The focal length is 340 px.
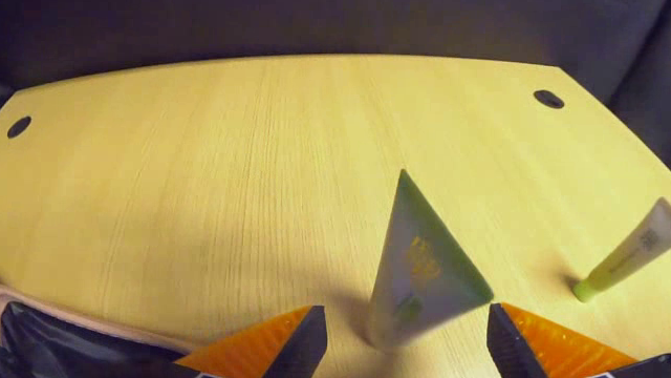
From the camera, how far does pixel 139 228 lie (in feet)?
0.893

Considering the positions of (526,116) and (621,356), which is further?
(526,116)

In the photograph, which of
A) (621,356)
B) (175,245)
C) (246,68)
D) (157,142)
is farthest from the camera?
(246,68)

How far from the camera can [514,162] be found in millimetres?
336

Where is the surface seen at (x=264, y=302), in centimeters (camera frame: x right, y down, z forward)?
(-5.6, 9.6, 23.6)

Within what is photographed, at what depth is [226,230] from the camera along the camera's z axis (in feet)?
0.910

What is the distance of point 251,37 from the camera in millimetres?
422

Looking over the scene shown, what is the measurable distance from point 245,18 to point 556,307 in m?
0.511

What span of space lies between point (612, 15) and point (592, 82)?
199mm

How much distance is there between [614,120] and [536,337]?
56.0cm

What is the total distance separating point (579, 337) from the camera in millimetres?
90

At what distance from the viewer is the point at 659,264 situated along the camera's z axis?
0.229m

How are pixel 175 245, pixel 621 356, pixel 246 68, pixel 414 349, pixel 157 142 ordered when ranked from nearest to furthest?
pixel 621 356
pixel 414 349
pixel 175 245
pixel 157 142
pixel 246 68

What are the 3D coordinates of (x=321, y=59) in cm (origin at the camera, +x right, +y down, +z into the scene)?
(-2.8, -21.8, 47.1)

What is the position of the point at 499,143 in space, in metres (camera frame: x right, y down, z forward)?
(0.192, -0.060, 0.357)

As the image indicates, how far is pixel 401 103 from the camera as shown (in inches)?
15.85

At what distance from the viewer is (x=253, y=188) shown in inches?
12.20

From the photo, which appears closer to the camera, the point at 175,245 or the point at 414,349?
the point at 414,349

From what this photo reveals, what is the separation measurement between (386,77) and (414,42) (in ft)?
0.298

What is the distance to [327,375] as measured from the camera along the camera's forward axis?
0.199 m

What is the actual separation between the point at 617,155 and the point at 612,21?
1.083 ft

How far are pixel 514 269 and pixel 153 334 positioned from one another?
298 mm
